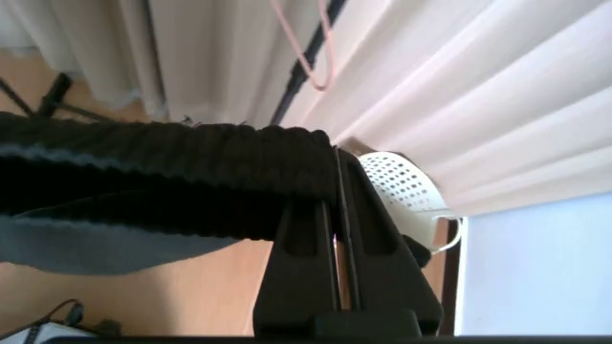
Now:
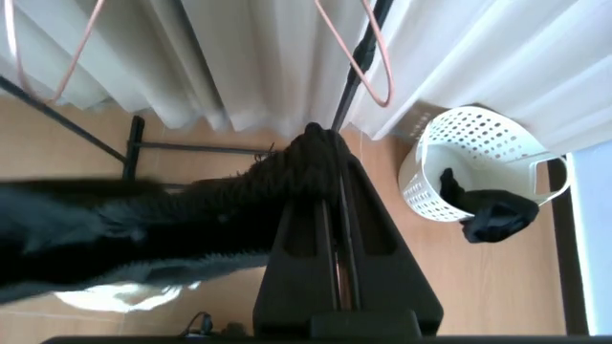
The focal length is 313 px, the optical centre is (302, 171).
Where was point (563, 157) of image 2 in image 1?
[460, 218]
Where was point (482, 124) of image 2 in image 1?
[402, 173]
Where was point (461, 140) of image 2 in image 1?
[382, 184]
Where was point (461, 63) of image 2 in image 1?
[392, 111]
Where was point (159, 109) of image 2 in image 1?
[91, 77]
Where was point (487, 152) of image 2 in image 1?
[401, 199]
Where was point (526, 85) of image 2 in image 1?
[441, 146]
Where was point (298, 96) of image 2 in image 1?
[242, 102]
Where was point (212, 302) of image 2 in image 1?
[92, 294]
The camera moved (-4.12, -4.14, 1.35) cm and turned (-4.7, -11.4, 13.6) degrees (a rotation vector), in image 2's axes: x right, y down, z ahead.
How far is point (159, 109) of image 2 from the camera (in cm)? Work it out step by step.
In image 1: (91, 77)
Lens distortion: small
Corrected for the turn = (91, 77) rotated by (4.7, 11.4, -13.6) degrees = (151, 102)
Shift in x = 151 - 159 = -8 px, too small to triangulate
Depth: about 111.8 cm
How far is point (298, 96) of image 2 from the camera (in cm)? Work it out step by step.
In image 1: (242, 102)
Lens distortion: small
Corrected for the turn = (242, 102) rotated by (4.7, 11.4, -13.6) degrees = (286, 85)
Shift in x = 286 - 298 = -12 px
Pixels from centre = 286 - 302 = -16 px
Depth = (focal length * move right - pixels from centre * move ahead) / shift = (313 * (-4.12) - (-16) * 1.35) / (-12) = (-1289.56 - (-21.6)) / (-12) = -1267.96 / (-12) = 105.7 cm
